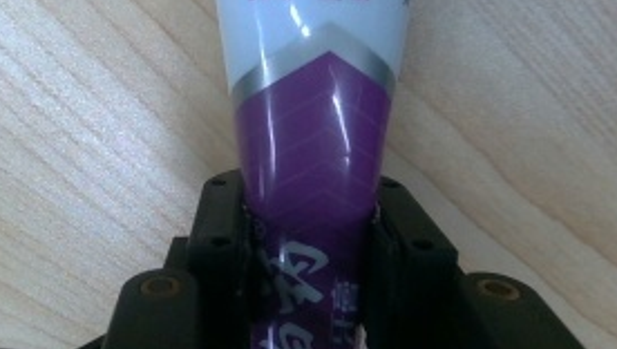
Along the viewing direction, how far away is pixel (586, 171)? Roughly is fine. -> about 12cm
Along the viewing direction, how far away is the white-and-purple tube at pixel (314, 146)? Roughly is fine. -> about 8cm
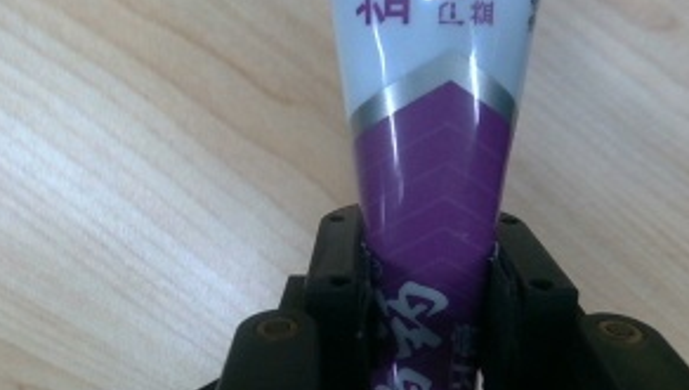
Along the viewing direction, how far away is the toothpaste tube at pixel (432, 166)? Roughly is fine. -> about 8cm
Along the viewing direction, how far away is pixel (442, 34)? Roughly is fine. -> about 8cm
